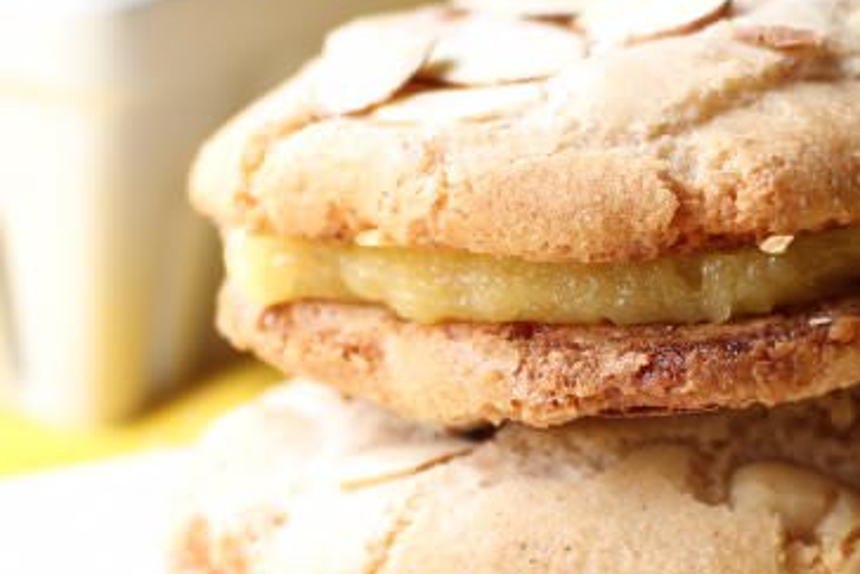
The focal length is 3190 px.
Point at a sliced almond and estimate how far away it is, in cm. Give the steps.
Pixel: (459, 105)
Edge pixels: (372, 114), (544, 95)
Apparent size = √((544 - 372)² + (114 - 95)²) = 173 px
True size ≈ 1.4 cm
Distance from the camera = focal length × true size / apparent size = 3190 × 1.4 / 173 = 25.8 cm
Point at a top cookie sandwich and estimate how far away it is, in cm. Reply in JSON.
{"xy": [624, 194], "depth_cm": 24.5}
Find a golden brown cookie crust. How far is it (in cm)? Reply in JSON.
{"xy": [613, 511], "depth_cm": 25.6}
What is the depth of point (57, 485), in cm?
31.3
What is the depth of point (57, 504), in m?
0.311
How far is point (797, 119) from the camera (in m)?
0.251
